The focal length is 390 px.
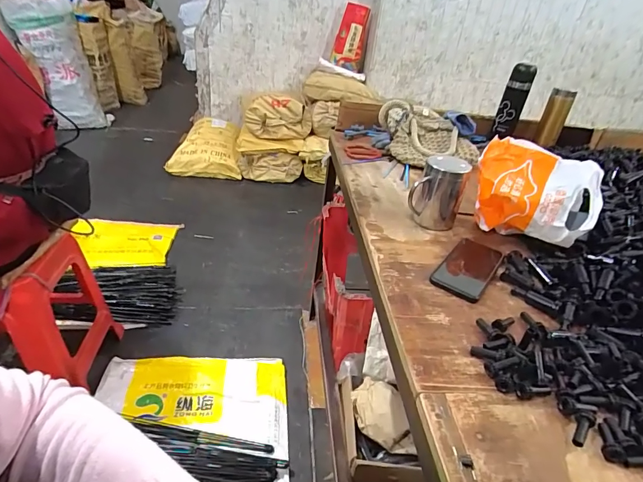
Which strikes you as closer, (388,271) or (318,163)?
(388,271)

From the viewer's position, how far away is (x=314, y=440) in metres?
1.110

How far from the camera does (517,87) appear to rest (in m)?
1.050

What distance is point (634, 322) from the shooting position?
1.628 ft

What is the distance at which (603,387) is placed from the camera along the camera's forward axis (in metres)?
0.442

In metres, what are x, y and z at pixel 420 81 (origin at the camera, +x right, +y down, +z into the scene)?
(0.630, -1.021, 2.508)

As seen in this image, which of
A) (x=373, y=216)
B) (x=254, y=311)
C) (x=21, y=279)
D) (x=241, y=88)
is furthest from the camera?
(x=241, y=88)

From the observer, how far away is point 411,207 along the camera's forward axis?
0.707 m

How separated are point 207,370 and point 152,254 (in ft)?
2.229

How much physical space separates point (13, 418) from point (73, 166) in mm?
743

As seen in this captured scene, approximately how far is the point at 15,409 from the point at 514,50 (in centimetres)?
275.2

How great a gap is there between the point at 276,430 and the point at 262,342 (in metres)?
0.324

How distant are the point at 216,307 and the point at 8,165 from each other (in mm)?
840

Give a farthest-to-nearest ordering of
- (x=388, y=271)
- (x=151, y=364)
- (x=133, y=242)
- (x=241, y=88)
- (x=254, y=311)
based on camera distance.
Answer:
(x=241, y=88) > (x=133, y=242) > (x=254, y=311) > (x=151, y=364) > (x=388, y=271)

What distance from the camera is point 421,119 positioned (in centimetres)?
105.8

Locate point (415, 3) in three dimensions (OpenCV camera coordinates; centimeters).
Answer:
(55.0, -139.1, 229.5)

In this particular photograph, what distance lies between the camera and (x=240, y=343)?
135.4cm

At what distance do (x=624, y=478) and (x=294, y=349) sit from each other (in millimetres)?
1059

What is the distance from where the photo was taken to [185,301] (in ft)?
4.874

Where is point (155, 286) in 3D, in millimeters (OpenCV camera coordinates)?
(-623, 171, 1445)

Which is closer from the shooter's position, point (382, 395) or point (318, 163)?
point (382, 395)

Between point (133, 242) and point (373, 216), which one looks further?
point (133, 242)

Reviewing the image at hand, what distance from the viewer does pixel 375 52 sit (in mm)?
2427
